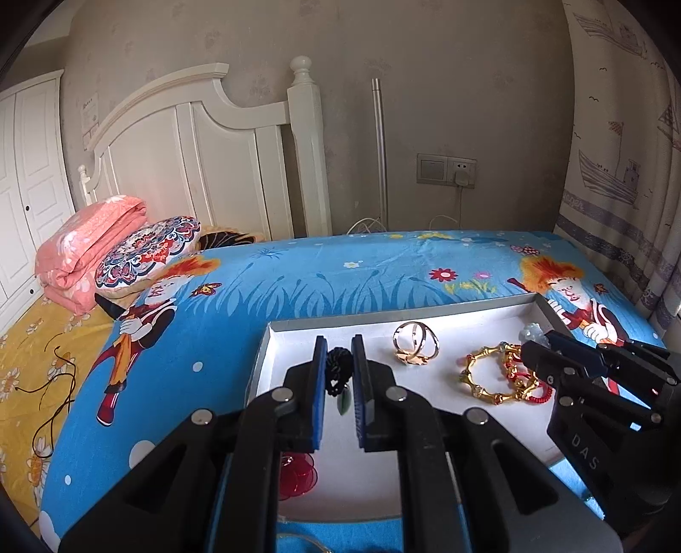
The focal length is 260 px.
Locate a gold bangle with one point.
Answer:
(489, 378)

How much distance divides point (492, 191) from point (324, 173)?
0.51 meters

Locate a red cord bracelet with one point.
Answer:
(536, 389)

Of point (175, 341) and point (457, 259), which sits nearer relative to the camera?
point (175, 341)

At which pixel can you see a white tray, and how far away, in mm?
[434,386], 197 mm

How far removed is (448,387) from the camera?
0.19 metres

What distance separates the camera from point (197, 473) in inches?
1.55

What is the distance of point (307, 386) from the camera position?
0.08 meters

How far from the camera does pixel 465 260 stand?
0.36 metres

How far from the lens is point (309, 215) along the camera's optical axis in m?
0.77

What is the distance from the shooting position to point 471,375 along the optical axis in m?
0.19

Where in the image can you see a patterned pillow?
[147, 251]

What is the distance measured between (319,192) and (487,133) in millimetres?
526

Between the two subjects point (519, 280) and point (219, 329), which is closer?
point (219, 329)

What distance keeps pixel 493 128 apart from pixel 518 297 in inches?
23.74

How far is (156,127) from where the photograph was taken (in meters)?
0.70

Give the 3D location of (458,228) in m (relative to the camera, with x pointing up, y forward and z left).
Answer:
(0.159, 0.745, -0.367)

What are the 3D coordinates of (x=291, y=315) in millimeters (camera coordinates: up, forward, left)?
(-40, 296, 55)

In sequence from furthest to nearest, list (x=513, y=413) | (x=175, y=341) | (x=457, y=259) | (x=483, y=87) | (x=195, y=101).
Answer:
(x=195, y=101) > (x=483, y=87) > (x=457, y=259) > (x=175, y=341) > (x=513, y=413)

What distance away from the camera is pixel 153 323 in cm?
28.8

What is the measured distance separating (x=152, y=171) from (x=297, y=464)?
3.770 ft
